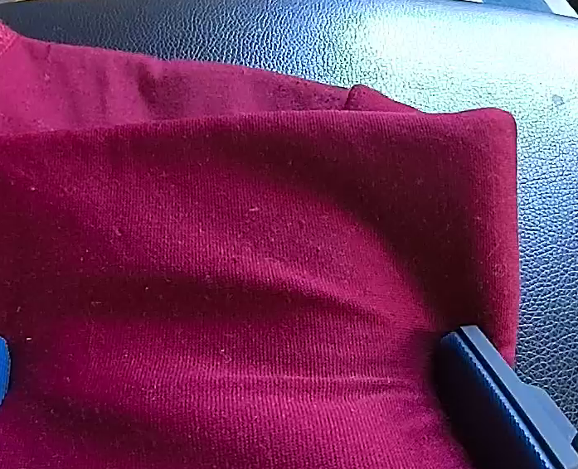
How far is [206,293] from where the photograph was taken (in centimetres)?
10.8

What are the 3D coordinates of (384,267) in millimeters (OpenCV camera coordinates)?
(22, 8, 116)

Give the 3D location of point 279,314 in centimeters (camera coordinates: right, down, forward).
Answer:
(-0.2, 1.7, 10.9)

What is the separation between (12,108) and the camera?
0.139 m

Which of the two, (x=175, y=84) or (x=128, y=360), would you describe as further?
(x=175, y=84)

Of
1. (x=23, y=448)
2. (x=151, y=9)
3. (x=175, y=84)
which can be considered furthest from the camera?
(x=151, y=9)

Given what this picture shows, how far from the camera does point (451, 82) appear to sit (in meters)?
0.186

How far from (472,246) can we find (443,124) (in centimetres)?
2.9

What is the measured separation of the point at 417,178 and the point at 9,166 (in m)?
0.096

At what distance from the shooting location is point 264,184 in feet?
0.375

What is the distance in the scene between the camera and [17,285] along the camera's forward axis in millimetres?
109

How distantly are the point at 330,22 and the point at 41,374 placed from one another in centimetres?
17.7

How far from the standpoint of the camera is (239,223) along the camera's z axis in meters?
0.113

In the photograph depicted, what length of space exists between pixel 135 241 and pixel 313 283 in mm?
40

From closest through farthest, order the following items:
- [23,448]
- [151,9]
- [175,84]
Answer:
1. [23,448]
2. [175,84]
3. [151,9]

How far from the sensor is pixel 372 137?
0.114 metres

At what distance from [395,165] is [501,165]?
0.027 metres

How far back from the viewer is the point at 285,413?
9.8 centimetres

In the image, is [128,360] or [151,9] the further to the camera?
[151,9]

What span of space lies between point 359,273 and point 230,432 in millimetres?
45

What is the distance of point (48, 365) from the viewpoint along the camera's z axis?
0.104m

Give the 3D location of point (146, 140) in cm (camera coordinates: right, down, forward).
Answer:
(-3.3, -2.2, 11.3)

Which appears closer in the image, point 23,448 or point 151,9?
point 23,448
